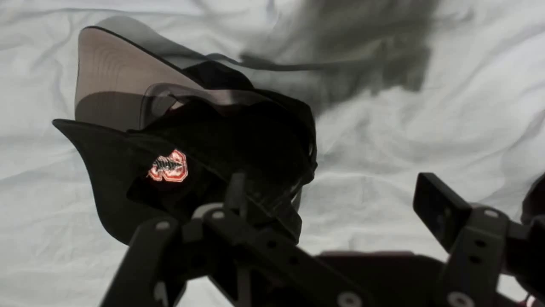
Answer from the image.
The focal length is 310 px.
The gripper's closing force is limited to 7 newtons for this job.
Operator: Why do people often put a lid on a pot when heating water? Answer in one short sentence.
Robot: A lid traps heat so the water boils faster.
Operator: The surface at column 511, row 224 and the surface at column 406, row 21: which is further from the camera? Return JSON.
Robot: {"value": "surface at column 406, row 21"}
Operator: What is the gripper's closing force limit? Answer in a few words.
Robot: 7 newtons
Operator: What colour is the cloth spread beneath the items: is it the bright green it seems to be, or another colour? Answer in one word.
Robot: White
Operator: If I'm looking through this camera, how far away is the caps located at column 239, row 141 (mm)? Return JSON.
Robot: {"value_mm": 233}
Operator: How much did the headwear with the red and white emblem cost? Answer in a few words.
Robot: The photo can't tell that.
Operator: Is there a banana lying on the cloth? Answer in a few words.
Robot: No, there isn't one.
